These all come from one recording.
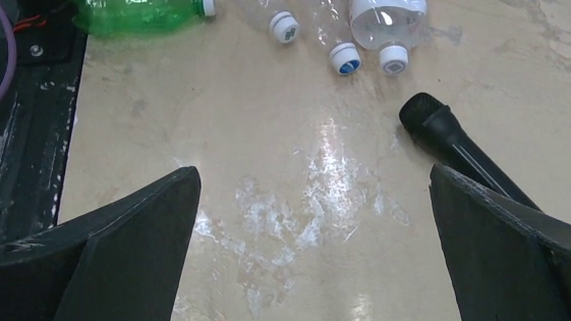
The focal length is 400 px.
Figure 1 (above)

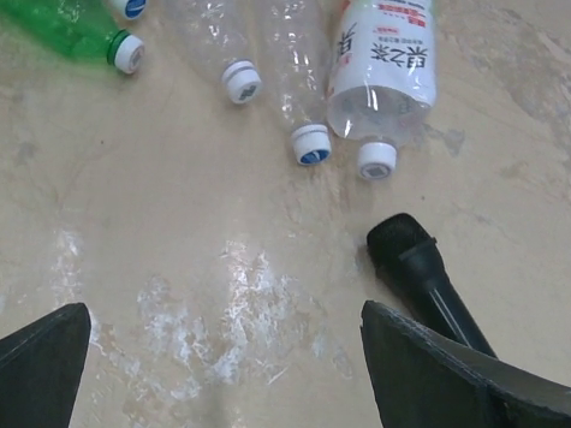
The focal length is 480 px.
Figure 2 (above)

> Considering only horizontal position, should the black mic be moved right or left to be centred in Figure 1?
Left
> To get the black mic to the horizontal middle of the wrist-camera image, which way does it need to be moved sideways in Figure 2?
Left
